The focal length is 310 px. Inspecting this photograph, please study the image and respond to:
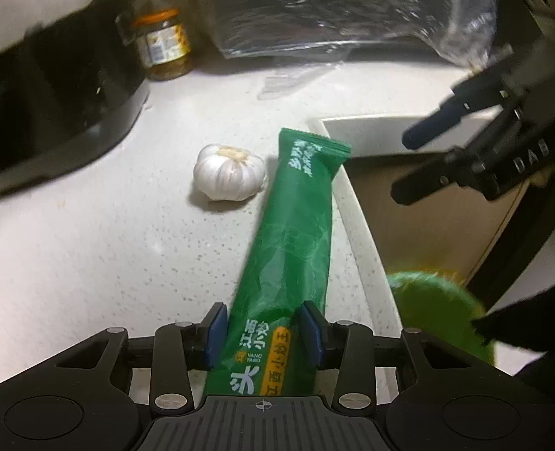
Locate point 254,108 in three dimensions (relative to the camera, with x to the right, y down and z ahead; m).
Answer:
(-0.027, -0.140, 0.358)

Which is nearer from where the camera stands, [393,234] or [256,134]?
[256,134]

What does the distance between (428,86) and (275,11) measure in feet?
0.788

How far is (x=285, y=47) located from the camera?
1.334 feet

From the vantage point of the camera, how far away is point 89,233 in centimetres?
24.2

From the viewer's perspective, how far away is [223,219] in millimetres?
237

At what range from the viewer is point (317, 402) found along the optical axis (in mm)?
60

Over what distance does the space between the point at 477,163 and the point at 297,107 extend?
0.819 feet

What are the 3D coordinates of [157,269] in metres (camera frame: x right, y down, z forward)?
(-0.086, 0.031, 0.211)

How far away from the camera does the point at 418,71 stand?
1.378ft

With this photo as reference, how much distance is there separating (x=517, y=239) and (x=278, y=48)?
1.791 feet

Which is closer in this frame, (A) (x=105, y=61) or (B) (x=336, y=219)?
(B) (x=336, y=219)

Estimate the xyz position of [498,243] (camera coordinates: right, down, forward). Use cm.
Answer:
(45.9, 3.2, 53.1)

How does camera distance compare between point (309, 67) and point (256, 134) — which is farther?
point (309, 67)

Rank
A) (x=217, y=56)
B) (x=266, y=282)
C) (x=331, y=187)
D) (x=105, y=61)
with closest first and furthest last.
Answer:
(x=266, y=282), (x=331, y=187), (x=105, y=61), (x=217, y=56)

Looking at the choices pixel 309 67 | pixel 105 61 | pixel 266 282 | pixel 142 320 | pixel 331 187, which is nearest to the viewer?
pixel 266 282

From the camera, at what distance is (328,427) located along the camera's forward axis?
52 mm

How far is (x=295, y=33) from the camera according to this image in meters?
0.394

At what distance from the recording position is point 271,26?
381 mm

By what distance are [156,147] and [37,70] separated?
164 mm

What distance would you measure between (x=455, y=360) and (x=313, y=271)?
103 millimetres

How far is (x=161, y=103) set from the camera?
404 millimetres

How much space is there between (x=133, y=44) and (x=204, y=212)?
0.267m
